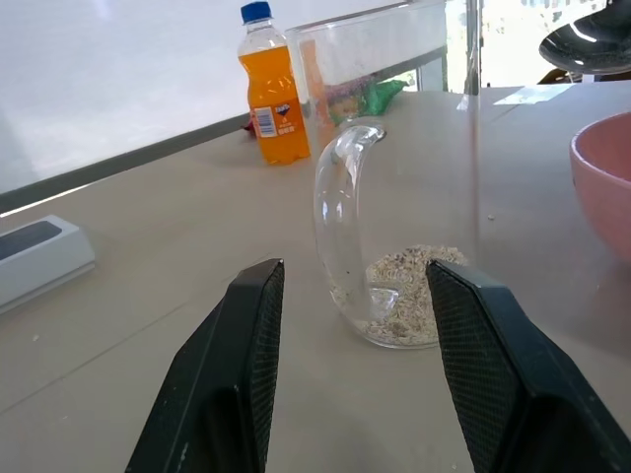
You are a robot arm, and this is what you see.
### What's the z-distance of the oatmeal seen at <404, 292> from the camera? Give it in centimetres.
about 16.7 cm

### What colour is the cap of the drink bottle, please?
Blue

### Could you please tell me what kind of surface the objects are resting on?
They are resting on a smooth, light greyish-beige tabletop.

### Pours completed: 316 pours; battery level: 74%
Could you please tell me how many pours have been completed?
316 pours have been completed.

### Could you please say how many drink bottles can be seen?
One bottle

